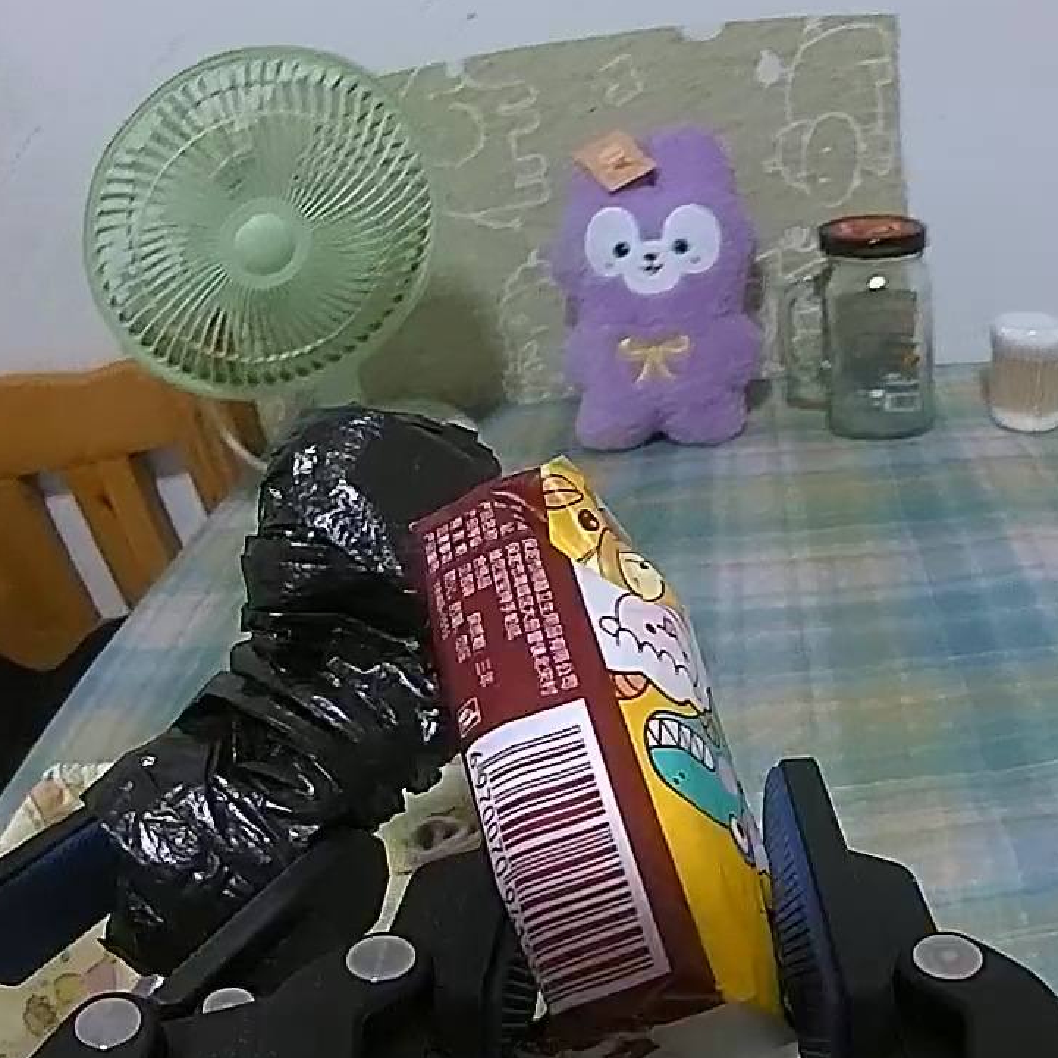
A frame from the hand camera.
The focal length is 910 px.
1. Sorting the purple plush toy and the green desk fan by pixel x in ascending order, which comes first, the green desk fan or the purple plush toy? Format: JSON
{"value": "the green desk fan"}
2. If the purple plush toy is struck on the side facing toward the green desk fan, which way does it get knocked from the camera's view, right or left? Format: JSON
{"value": "right"}
